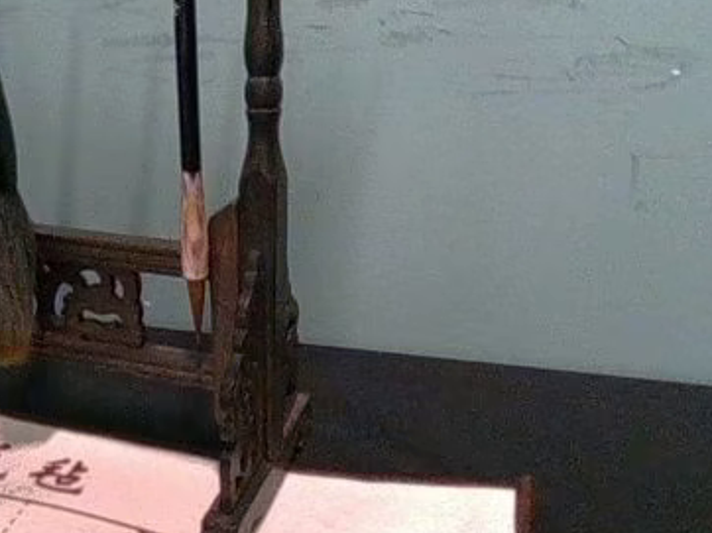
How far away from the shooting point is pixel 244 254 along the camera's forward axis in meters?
0.267

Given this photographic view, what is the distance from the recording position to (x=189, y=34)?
0.240 m

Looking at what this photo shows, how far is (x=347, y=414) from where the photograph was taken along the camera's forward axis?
36.5 centimetres

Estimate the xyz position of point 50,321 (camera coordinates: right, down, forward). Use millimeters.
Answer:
(-125, 22, 305)

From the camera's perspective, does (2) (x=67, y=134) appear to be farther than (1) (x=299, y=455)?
Yes

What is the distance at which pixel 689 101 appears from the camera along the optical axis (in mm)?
366

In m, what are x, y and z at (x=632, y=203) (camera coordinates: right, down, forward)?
(0.129, -0.029, 0.383)

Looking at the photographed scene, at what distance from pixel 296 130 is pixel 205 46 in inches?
2.39

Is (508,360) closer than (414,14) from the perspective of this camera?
No

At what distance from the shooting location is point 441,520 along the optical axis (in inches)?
11.69

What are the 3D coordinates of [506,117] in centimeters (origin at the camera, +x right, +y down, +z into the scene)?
(6.9, -6.9, 37.8)

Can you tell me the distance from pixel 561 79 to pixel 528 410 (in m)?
0.153

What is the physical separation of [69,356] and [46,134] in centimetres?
16.3

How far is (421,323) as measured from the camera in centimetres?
41.7

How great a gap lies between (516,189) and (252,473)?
7.60 inches

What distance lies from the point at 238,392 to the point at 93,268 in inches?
3.12

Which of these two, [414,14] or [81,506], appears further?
[414,14]

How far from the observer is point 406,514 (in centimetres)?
30.0

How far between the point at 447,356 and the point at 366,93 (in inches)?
5.66

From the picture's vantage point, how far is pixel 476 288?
408mm

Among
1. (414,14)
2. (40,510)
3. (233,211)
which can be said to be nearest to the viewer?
(233,211)

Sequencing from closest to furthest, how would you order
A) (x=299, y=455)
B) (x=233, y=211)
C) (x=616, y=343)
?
(x=233, y=211)
(x=299, y=455)
(x=616, y=343)

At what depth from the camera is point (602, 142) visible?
376 millimetres
